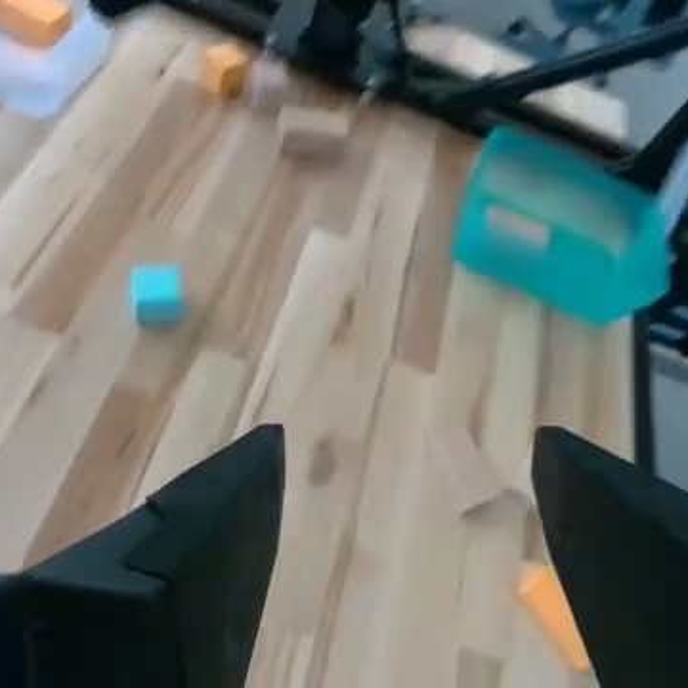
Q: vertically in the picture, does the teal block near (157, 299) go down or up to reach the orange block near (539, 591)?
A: down
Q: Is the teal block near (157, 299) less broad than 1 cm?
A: no
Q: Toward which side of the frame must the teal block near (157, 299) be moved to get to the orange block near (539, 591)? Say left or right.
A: right
